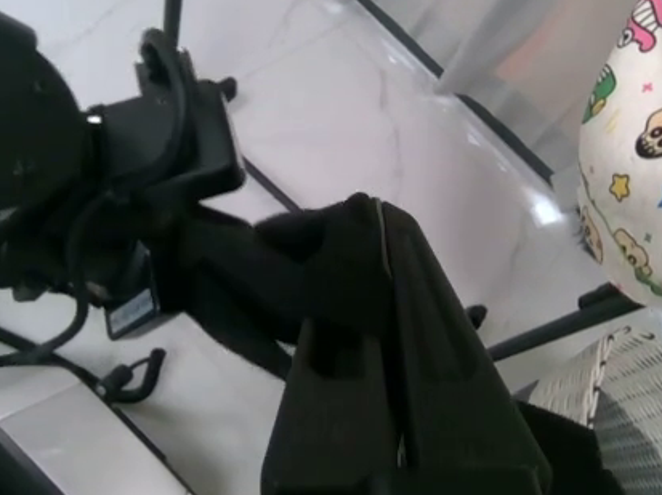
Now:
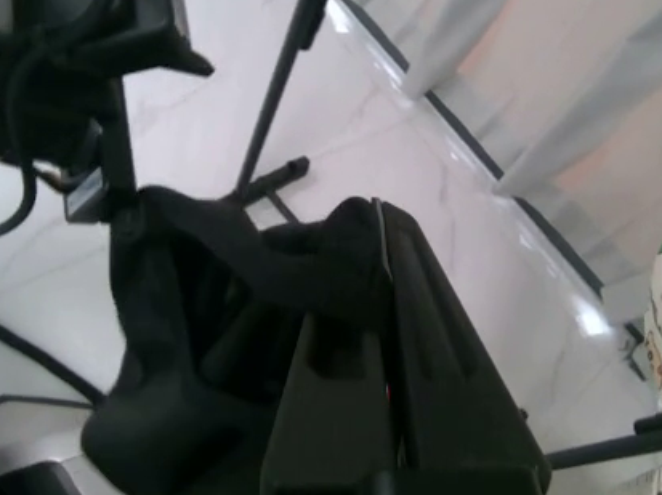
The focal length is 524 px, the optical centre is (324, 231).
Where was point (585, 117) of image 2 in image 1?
out of view
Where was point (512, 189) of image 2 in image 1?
[454, 87]
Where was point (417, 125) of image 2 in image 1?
[349, 30]
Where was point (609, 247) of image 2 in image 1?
[556, 134]
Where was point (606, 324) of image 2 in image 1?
[559, 211]
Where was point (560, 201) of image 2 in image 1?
[503, 92]
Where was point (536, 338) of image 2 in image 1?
[490, 235]
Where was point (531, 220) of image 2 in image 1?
[477, 116]
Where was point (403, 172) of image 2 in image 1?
[339, 82]
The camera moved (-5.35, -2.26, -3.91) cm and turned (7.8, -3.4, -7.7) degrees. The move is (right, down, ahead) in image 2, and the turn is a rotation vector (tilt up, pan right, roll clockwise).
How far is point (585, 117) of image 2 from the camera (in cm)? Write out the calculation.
In image 1: out of view, so can't triangulate
Depth by eye ~ 119.2 cm
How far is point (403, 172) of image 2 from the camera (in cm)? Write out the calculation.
In image 1: (339, 82)
Lens distortion: small
Without the rotation = (339, 82) rotated by (-7.8, 3.4, 7.7) degrees = (384, 161)
Shift in x = 384 - 403 = -19 px
Pixels from centre = 384 - 324 = 60 px
Depth = (focal length * move right - pixels from centre * move ahead) / shift = (524 * (-5.35) - 60 * (-3.91)) / (-19) = (-2803.4 - (-234.6)) / (-19) = -2568.8 / (-19) = 135.2 cm
